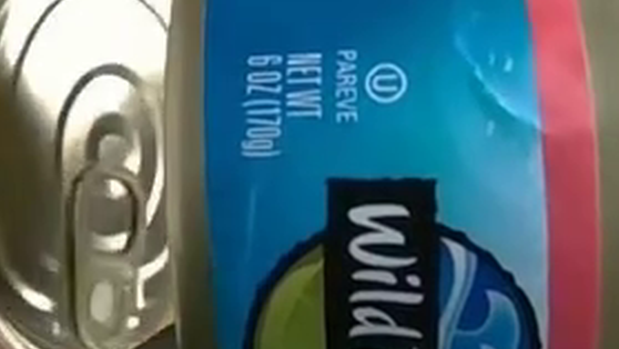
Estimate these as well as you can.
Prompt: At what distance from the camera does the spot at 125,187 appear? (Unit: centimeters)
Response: 11.6 centimeters.

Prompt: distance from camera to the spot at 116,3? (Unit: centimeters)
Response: 11.6 centimeters.

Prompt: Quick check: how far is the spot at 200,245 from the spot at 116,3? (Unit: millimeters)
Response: 65 millimeters.

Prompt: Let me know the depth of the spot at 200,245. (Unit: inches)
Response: 2.5 inches.

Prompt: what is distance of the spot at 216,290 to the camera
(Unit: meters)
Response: 0.064 meters.

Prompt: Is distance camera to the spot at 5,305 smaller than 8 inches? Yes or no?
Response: Yes.

